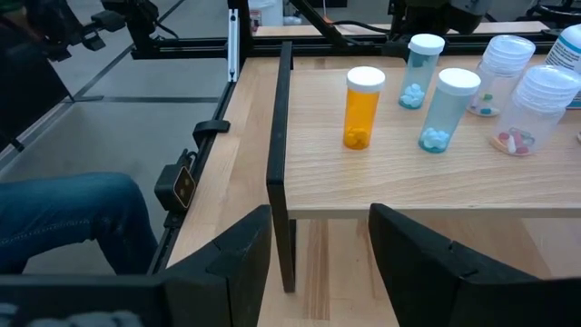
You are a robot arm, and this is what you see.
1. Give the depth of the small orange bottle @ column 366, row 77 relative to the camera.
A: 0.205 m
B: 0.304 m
A
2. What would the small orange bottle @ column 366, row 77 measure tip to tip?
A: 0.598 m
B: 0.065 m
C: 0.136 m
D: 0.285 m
B
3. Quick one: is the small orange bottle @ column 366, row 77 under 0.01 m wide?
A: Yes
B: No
B
